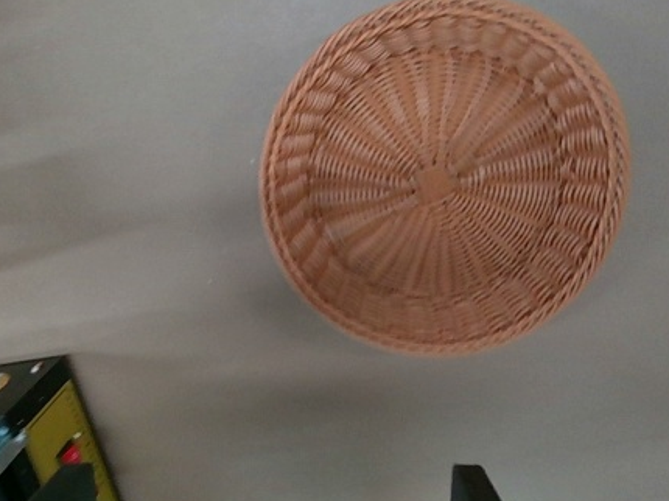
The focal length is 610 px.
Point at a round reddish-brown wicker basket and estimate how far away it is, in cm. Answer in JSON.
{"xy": [445, 171], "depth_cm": 51.8}
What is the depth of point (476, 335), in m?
0.532
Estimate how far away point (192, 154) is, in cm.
54.3
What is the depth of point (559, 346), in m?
0.582
